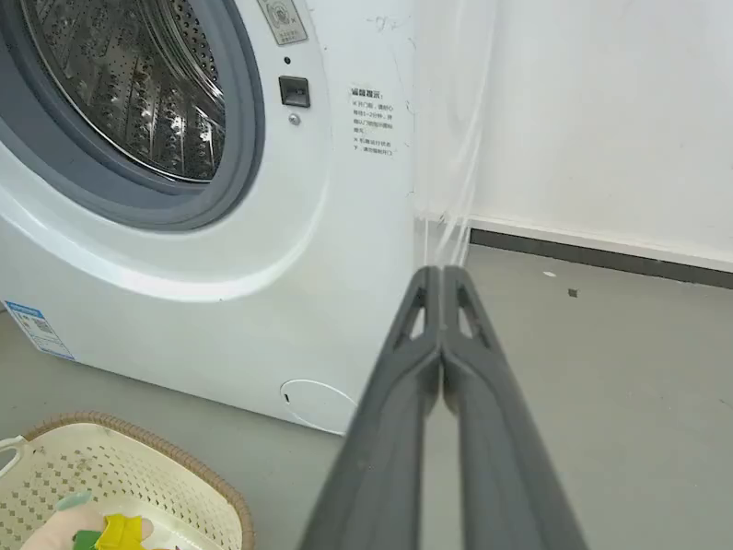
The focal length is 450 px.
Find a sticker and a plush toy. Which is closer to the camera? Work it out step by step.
Sticker: at (375, 141), depth ≈ 32.9 cm
Plush toy: at (85, 540), depth ≈ 39.7 cm
Compare the depths: 32.9 < 39.7
Closer to the camera: sticker
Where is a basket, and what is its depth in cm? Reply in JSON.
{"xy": [85, 452], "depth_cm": 50.2}
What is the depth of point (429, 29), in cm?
30.6
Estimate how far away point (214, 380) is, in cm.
60.2
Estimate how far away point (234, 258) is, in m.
0.472
